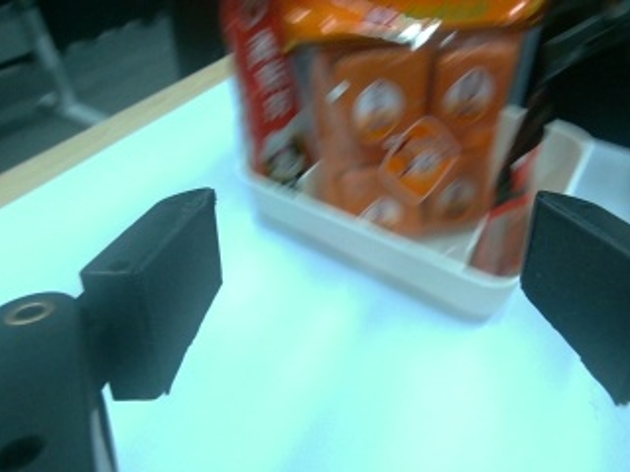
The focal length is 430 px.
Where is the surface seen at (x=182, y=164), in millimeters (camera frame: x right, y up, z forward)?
(-128, 70, 425)

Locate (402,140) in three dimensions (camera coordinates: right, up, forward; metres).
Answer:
(0.060, 0.065, 0.289)

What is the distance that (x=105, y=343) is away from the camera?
0.246 feet

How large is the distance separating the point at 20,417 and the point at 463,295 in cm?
26.5

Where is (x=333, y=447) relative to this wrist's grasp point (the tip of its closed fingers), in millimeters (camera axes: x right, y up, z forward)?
(-1, -123, 130)

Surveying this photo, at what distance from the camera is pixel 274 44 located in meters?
0.283

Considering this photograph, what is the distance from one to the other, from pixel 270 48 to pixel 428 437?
260 millimetres

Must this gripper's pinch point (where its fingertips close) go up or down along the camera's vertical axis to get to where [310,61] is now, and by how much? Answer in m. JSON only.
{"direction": "up", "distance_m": 0.100}

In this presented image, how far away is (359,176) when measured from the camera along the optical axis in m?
0.297

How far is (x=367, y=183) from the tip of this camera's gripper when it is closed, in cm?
19.8

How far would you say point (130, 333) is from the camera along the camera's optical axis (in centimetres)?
7.5

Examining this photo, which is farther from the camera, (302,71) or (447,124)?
(447,124)

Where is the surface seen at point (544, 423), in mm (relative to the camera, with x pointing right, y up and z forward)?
(137, -112, 244)

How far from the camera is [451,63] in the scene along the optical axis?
0.272m

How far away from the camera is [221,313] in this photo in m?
0.302

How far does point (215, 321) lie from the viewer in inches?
11.71

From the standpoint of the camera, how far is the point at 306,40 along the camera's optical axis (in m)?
0.245

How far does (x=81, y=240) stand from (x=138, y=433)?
0.174m

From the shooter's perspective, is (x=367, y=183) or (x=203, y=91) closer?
(x=367, y=183)

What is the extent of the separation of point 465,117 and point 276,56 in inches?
5.36

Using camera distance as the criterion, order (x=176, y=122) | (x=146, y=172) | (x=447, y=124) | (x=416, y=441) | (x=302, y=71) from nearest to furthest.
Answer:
1. (x=416, y=441)
2. (x=302, y=71)
3. (x=447, y=124)
4. (x=146, y=172)
5. (x=176, y=122)

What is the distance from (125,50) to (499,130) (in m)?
2.349

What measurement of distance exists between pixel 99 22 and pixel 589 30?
2.496 meters

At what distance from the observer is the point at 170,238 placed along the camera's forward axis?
8.2cm

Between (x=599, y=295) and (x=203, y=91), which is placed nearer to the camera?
(x=599, y=295)

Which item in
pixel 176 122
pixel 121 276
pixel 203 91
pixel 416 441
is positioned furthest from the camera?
pixel 203 91

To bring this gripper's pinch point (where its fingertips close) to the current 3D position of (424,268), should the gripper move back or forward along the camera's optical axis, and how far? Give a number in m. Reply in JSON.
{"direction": "forward", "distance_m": 0.173}
